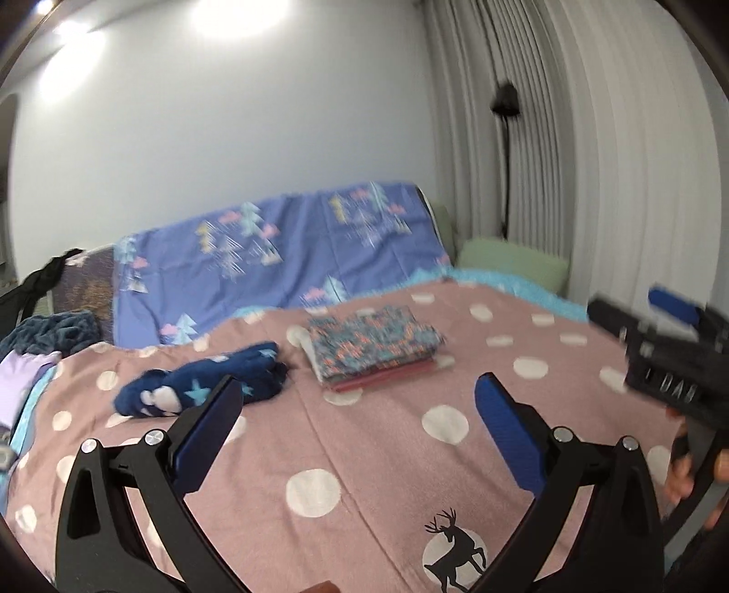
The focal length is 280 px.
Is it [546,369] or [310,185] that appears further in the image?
[310,185]

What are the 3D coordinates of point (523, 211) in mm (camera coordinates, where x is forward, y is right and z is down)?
(1076, 745, -381)

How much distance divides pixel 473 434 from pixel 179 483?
371 mm

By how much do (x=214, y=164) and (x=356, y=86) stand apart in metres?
0.884

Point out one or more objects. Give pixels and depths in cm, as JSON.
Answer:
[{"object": "pink dotted blanket", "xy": [365, 456], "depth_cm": 32.7}]

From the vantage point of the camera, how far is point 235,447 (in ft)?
1.117

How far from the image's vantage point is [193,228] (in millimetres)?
1008

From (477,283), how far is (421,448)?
76.6 centimetres

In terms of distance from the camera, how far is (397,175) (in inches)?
58.29

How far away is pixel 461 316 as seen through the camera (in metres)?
0.789

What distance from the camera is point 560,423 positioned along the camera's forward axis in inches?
11.52

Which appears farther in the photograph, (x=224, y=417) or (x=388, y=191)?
(x=388, y=191)

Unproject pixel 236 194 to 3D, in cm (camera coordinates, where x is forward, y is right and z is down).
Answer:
(115.0, -57.6, -46.7)

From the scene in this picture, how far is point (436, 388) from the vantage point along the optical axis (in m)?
0.443

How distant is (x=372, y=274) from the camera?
3.893 feet

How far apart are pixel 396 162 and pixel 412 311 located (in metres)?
1.024

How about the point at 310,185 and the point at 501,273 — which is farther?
the point at 310,185

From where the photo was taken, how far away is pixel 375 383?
472 millimetres
